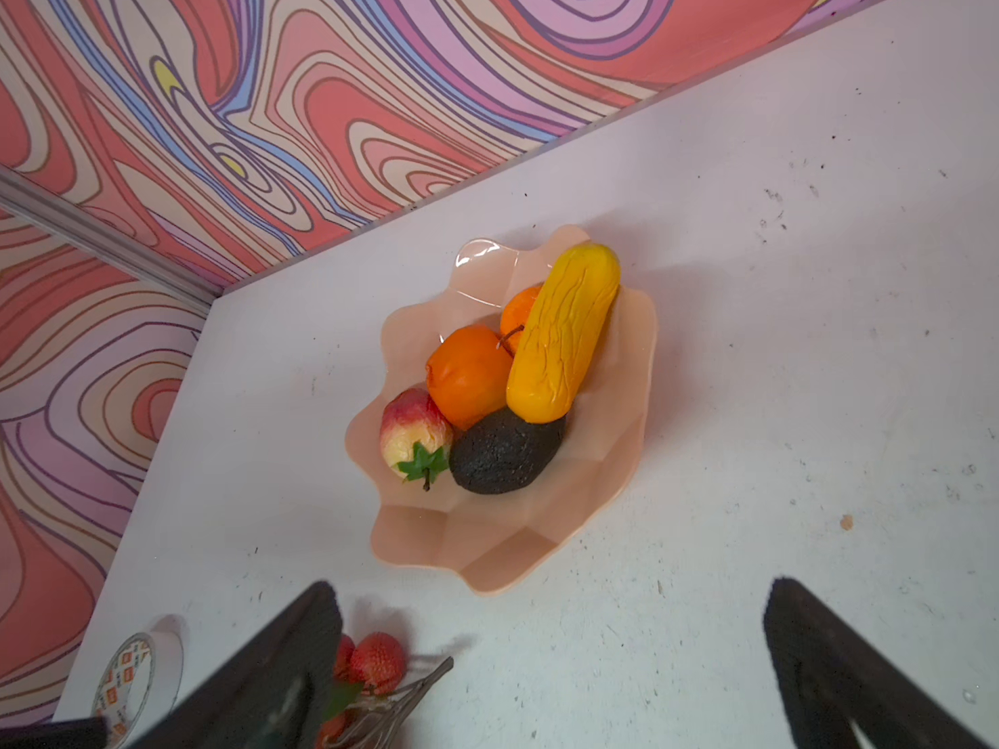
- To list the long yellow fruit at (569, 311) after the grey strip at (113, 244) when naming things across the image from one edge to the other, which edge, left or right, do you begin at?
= left
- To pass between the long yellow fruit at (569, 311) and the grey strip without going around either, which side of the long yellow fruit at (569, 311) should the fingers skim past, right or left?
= left
